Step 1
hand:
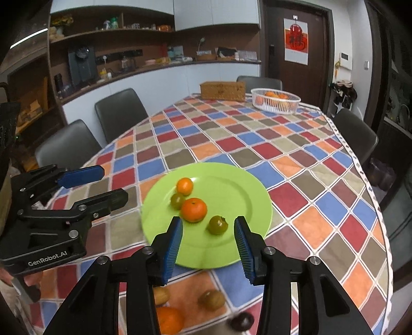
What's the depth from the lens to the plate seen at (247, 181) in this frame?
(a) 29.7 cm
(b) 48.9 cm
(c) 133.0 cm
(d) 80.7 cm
(a)
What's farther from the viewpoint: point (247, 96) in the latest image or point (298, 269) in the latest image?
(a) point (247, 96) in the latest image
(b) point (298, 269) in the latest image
(a)
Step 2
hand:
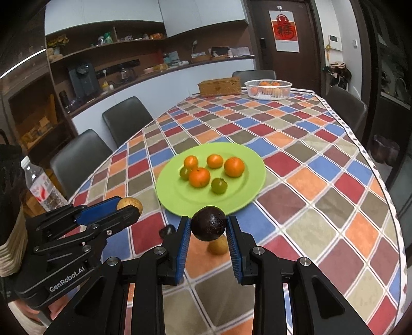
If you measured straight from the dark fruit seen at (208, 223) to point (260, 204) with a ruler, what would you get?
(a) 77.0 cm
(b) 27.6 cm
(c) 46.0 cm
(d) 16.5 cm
(d)
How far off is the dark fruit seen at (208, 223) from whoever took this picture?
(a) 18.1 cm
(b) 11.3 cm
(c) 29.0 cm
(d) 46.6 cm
(b)
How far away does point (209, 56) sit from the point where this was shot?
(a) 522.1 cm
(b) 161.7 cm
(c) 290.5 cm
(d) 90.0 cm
(b)
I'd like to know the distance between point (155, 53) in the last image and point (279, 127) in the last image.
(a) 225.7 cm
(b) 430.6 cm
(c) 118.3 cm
(a)
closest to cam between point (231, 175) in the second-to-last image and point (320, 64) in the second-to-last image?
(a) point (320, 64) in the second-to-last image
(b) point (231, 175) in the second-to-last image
(b)
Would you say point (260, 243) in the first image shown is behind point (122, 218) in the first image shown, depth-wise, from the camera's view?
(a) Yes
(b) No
(b)
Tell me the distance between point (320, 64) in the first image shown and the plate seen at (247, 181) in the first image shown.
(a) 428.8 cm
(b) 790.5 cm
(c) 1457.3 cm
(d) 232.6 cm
(d)
